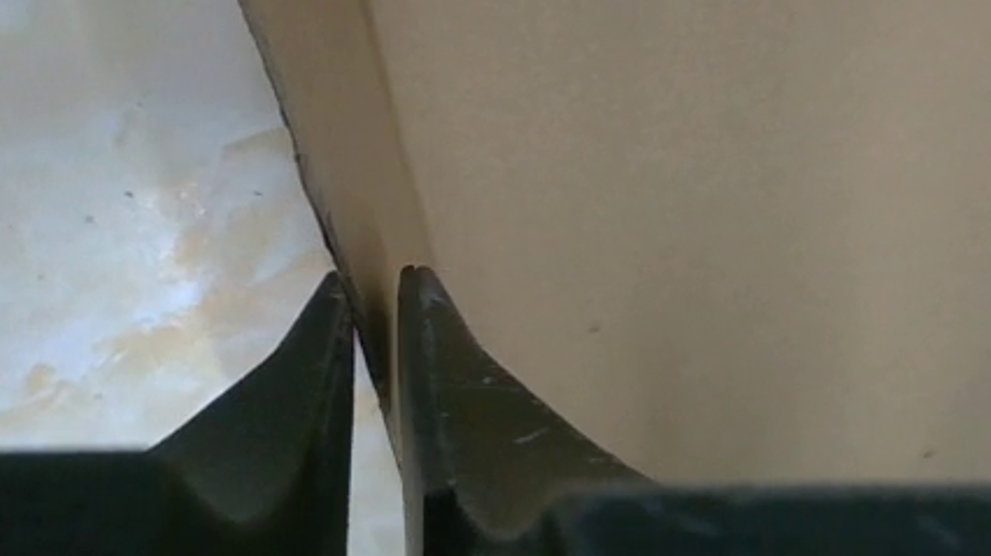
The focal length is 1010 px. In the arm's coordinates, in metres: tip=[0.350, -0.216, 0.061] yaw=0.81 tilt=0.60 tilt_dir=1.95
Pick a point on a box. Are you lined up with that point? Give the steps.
Box: pixel (799, 8)
Going straight down, the gripper lands at: (317, 189)
Error right in the picture ≈ 0.098 m
Error up in the picture ≈ 0.030 m
Picture right, in the arm's axes = (cos(yaw), sin(yaw)) = (cos(0.81), sin(0.81)) = (0.689, 0.724)
Picture up, in the arm's axes = (-sin(yaw), cos(yaw)) = (-0.724, 0.689)
Move = error right * picture right + error up * picture up = 0.098 * (0.689, 0.724) + 0.030 * (-0.724, 0.689) = (0.046, 0.092) m
Goal = tip + move = (0.350, -0.216) + (0.046, 0.092) = (0.396, -0.124) m
Distance to move = sqrt(0.046^2 + 0.092^2) = 0.103 m
Lined up (within 0.02 m)? 0.103 >= 0.02, so no
